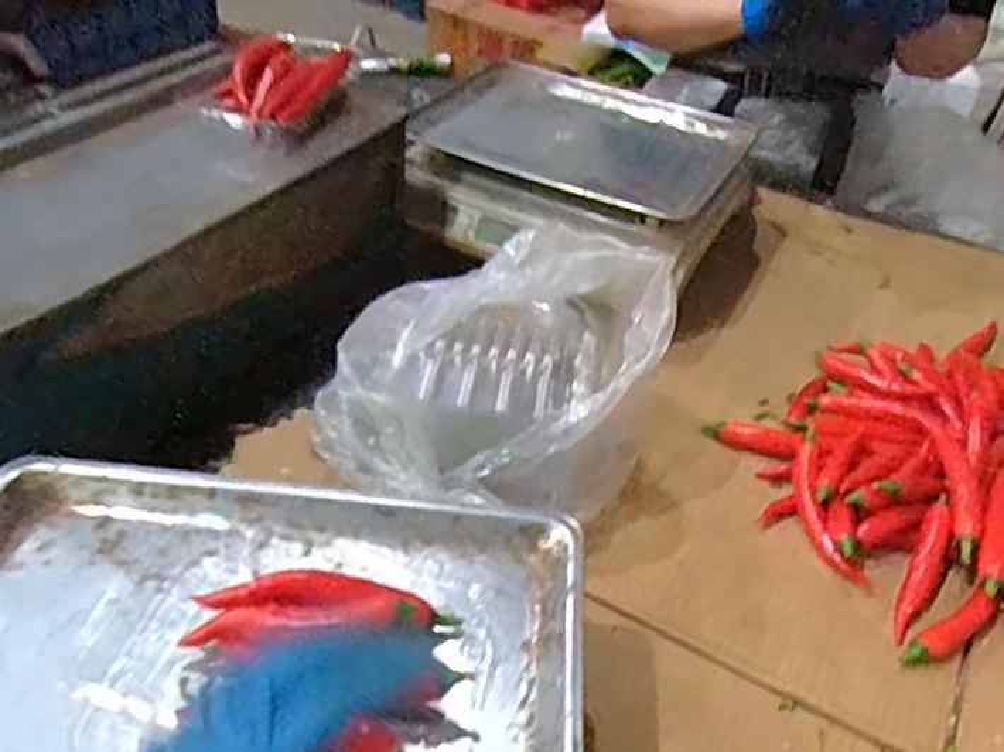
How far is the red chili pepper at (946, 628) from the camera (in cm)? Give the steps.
Edges: (907, 666), (995, 595)
Real span ≈ 7.6 cm
Apparent span = √((995 − 907)² + (666 − 595)²) = 113 px
Focal length ≈ 850 px
Depth = focal length × real span ÷ apparent span = 850 × 7.6 ÷ 113 = 57.2 cm
